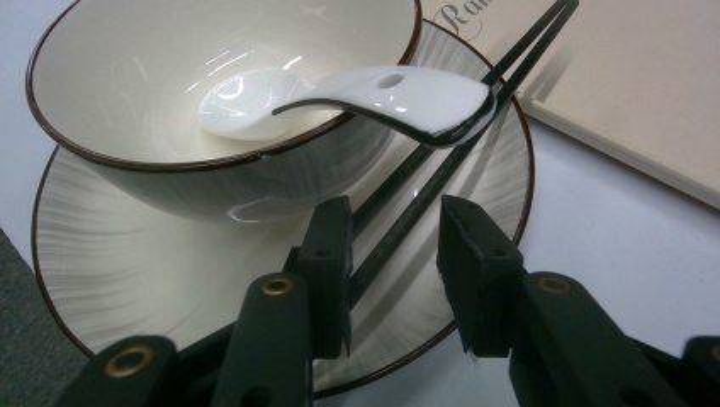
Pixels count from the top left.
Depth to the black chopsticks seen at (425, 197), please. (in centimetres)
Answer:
15 centimetres
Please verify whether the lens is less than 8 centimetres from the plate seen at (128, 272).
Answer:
no
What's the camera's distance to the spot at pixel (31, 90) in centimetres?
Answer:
10 centimetres
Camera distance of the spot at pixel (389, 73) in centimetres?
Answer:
8 centimetres
